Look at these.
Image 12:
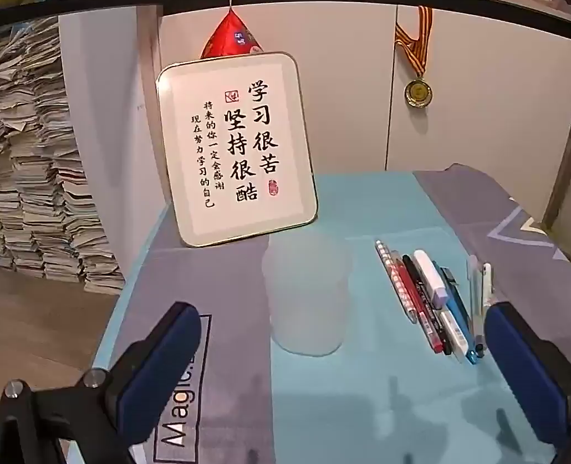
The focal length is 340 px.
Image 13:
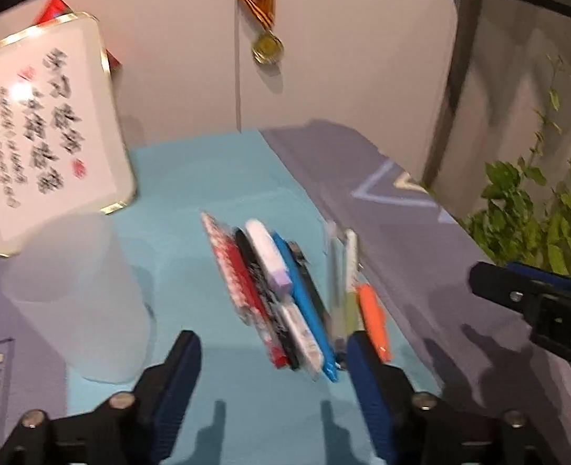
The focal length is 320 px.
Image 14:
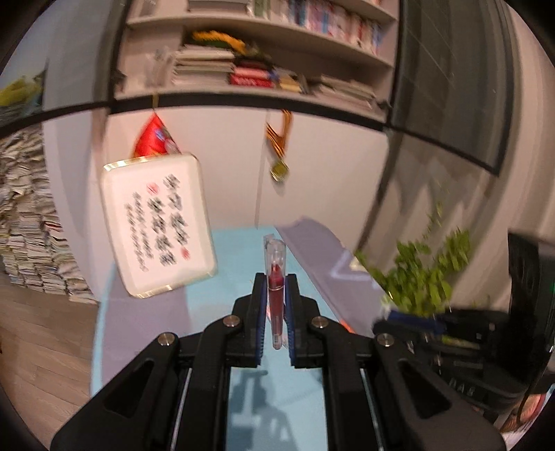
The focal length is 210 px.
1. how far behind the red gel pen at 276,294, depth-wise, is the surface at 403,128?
56.3 centimeters
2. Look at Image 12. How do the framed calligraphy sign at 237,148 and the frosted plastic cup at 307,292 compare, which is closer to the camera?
The frosted plastic cup
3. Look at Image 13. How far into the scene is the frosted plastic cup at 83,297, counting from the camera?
13.1 centimeters
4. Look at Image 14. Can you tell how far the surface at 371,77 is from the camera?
74.3 centimeters
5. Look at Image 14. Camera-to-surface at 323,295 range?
40.8 centimeters
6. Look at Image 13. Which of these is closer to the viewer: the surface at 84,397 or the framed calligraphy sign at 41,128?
The surface at 84,397
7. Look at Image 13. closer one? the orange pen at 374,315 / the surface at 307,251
The orange pen at 374,315
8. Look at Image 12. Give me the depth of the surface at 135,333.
33.0 centimeters
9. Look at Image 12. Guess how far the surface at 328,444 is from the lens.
22.9 centimeters
